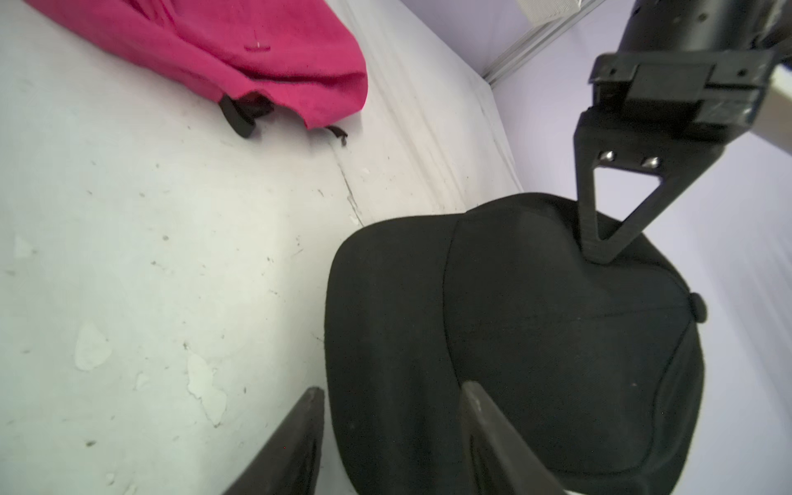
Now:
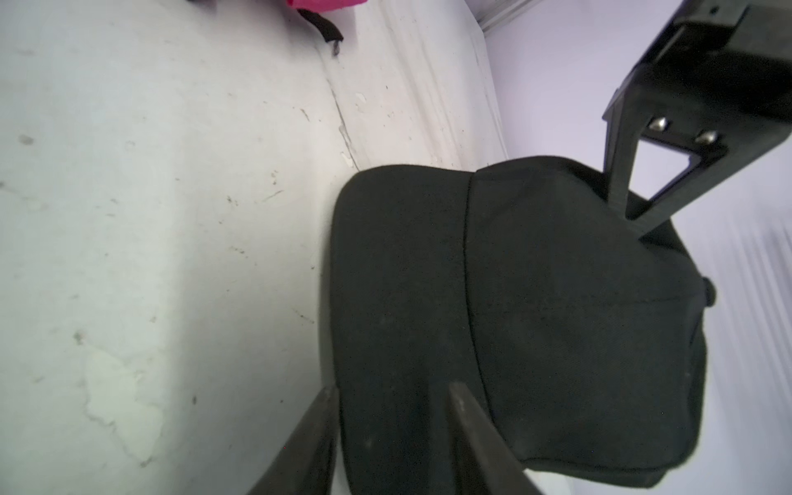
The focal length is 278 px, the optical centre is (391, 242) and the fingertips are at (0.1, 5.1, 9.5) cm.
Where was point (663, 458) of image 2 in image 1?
[624, 462]
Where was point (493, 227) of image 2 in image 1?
[466, 264]
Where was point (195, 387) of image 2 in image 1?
[246, 382]
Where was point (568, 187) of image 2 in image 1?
[532, 221]
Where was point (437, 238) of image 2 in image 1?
[417, 275]
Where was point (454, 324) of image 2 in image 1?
[432, 343]
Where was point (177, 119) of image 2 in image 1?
[238, 212]
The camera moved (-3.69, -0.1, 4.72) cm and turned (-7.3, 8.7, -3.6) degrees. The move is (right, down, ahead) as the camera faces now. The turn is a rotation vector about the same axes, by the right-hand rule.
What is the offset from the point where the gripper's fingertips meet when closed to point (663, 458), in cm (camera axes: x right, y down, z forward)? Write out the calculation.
Same point in image 1: (624, 462)
Lens distortion: small
Without the rotation = (624, 462) rotated by (7.3, -8.7, 3.6) degrees = (535, 402)
Parallax in x = 535 - 663 = -128 px
Pixels from centre = 535 - 391 = 144 px
Depth = (focal length × move right - pixels from centre × move ahead) / parallax = (278 × (-3.69) - 144 × 4.72) / (-128) = (-1025.82 - 679.68) / (-128) = -1705.5 / (-128) = 13.3 cm
Right of the camera ≈ 13.1 cm
Down from the camera ≈ 9.6 cm
Offset = (right, down, depth) - fingertips = (13.1, 9.6, 13.3) - (0.1, 5.1, 9.5) = (13.0, 4.5, 3.8) cm
Between the fingers? no
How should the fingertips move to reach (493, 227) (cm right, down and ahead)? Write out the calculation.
Same point in image 1: (466, 264)
Lens distortion: small
Without the rotation = (466, 264) rotated by (7.3, -8.7, 3.6) degrees = (422, 232)
Parallax in x = 422 - 493 = -71 px
Pixels from centre = 422 - 391 = 31 px
Depth = (focal length × move right - pixels from centre × move ahead) / parallax = (278 × (-3.69) - 31 × 4.72) / (-71) = (-1025.82 - 146.32) / (-71) = -1172.14 / (-71) = 16.5 cm
Right of the camera = (x - centre x) × depth / focal length = (493 - 391) × 16.5 / 278 = 6.1 cm
Down from the camera = (y - centre y) × depth / focal length = (227 - 242) × 16.5 / 278 = -0.9 cm
Offset = (right, down, depth) - fingertips = (6.1, -0.9, 16.5) - (0.1, 5.1, 9.5) = (6.0, -6.0, 7.0) cm
Between the fingers? no
